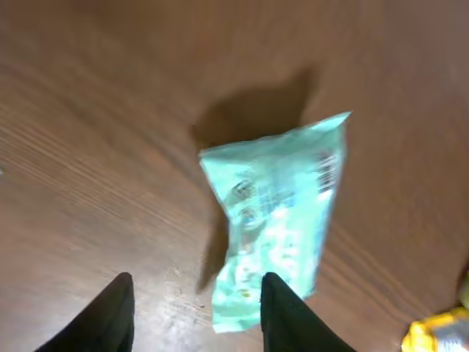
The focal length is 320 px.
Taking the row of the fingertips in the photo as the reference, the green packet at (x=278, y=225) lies above it.
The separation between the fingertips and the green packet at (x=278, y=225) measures 3.3 in.
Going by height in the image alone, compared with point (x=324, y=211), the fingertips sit lower.
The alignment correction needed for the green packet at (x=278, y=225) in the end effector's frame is 1.8 in right and 0.9 in down.
